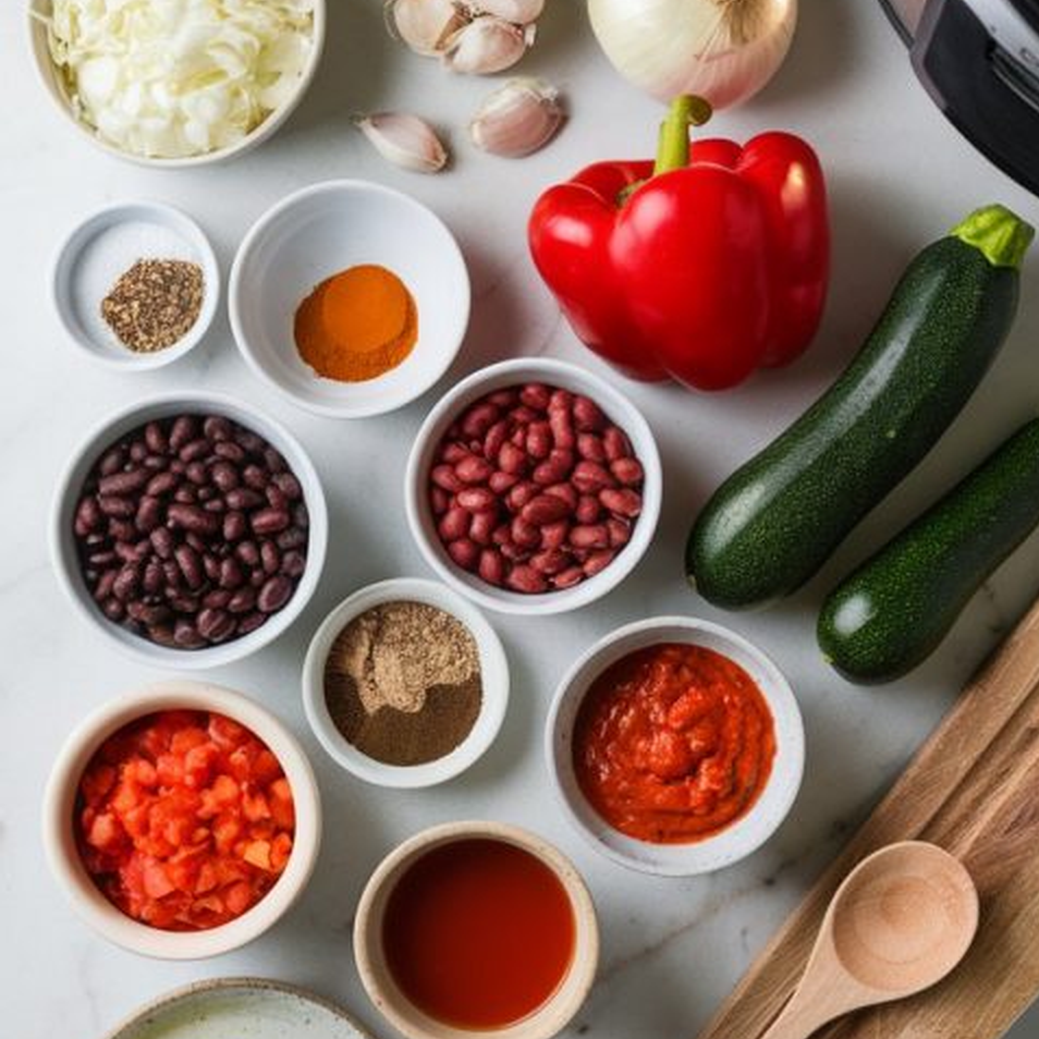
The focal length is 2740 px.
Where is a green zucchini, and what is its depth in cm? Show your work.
Position in the image: (865, 417)
Endpoints: (709, 600), (1027, 225)
Size in pixels = sqrt((1027 - 709)**2 + (600 - 225)**2) = 492 px
True size ~ 18.5 cm
Distance = focal length * true size / size in pixels = 2740 * 18.5 / 492 = 103.0 cm
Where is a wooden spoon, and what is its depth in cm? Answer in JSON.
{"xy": [841, 976], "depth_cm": 102.7}
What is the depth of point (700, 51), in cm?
103.7
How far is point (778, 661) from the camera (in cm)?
107.7
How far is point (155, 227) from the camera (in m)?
1.064
